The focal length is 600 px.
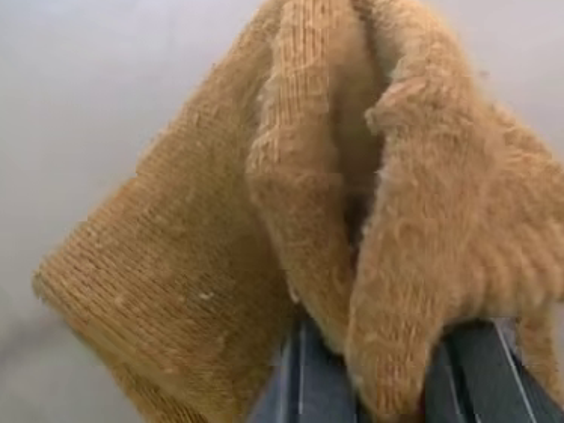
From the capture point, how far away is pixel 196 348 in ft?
0.29

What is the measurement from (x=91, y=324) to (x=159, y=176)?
0.03m

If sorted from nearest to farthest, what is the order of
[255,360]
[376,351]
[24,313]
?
[376,351] → [255,360] → [24,313]

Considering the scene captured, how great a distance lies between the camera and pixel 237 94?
0.330 feet

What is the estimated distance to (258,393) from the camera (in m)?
0.08

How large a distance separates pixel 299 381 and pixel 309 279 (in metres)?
0.01

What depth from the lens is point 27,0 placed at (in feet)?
0.52

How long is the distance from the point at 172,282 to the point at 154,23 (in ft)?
0.27

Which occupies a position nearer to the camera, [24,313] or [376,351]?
[376,351]

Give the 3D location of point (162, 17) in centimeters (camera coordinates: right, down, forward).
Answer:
(-2.9, -4.7, 14.9)

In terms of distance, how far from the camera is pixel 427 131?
0.232ft

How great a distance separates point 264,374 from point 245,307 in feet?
0.04

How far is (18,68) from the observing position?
146 millimetres

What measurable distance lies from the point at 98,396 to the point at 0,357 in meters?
0.02

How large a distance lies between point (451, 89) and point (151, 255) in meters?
0.05

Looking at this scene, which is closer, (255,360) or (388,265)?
(388,265)

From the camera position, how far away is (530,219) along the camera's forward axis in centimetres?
8.3

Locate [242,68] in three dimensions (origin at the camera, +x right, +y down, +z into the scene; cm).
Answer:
(-0.7, -2.4, 10.2)

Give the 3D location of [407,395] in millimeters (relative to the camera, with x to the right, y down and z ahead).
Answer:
(14, 20, 64)

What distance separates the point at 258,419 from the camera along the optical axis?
64 millimetres

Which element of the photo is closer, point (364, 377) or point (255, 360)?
point (364, 377)

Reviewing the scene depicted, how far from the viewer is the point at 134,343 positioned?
89mm

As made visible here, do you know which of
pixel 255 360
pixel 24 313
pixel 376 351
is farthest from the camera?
pixel 24 313
